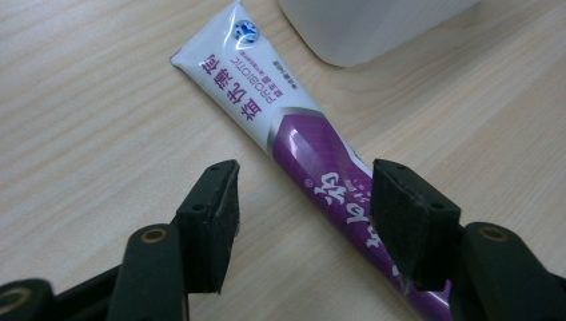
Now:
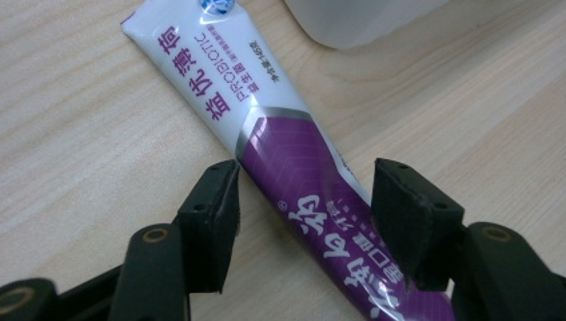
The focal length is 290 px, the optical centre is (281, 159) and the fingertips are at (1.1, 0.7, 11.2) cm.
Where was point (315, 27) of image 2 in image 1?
[324, 50]
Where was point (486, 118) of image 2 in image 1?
[474, 118]
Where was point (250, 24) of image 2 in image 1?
[272, 49]
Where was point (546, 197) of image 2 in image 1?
[539, 183]
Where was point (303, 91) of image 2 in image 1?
[318, 101]
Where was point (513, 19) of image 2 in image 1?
[484, 41]
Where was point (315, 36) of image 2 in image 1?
[324, 57]
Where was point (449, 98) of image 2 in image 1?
[439, 103]
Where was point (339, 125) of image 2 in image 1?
[350, 126]
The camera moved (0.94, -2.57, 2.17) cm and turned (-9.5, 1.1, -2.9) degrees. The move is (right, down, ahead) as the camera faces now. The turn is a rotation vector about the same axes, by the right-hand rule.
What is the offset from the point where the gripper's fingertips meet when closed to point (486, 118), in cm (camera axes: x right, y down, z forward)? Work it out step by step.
Match in image 1: (474, 118)
Lens distortion: small
Corrected for the turn = (474, 118) rotated by (9.5, -1.1, 2.9) degrees = (476, 78)
Parallax in y = 78 - 118 = -40 px
Pixels from centre = 78 - 159 = -81 px
Depth = (focal length × move down - pixels from centre × move ahead) / parallax = (290 × (-2.57) - (-81) × 2.17) / (-40) = (-745.3 - (-175.77)) / (-40) = -569.53 / (-40) = 14.2 cm
Right of the camera ≈ 10.2 cm
Down from the camera ≈ -2.1 cm
From the fingertips = (right, down, depth) - fingertips = (10.2, -2.1, 14.2) - (1.1, 0.7, 11.2) = (9.1, -2.8, 3.0) cm
Is that point where the fingertips would close? no
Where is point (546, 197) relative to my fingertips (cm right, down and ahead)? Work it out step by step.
Match in image 1: (539, 183)
Lens distortion: small
Corrected for the turn = (539, 183) rotated by (9.5, -1.1, 2.9) degrees = (528, 147)
Parallax in y = 147 - 197 = -50 px
Pixels from centre = 147 - 159 = -12 px
Depth = (focal length × move down - pixels from centre × move ahead) / parallax = (290 × (-2.57) - (-12) × 2.17) / (-50) = (-745.3 - (-26.04)) / (-50) = -719.26 / (-50) = 14.4 cm
Right of the camera = (x - centre x) × depth / focal length = (546 - 281) × 14.4 / 290 = 13.2 cm
Down from the camera = (y - centre y) × depth / focal length = (197 - 159) × 14.4 / 290 = 1.9 cm
From the fingertips = (right, down, depth) - fingertips = (13.2, 1.9, 14.4) - (1.1, 0.7, 11.2) = (12.1, 1.2, 3.2) cm
Is that point where the fingertips would close? no
